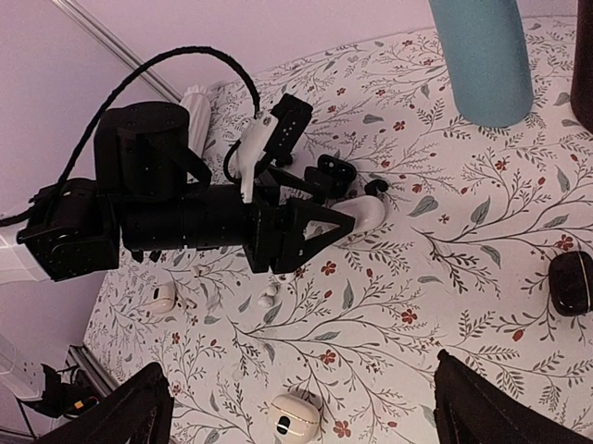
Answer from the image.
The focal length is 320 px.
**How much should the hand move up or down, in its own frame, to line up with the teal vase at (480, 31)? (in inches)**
5.8 in up

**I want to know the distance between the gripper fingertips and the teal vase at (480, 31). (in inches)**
11.4 in

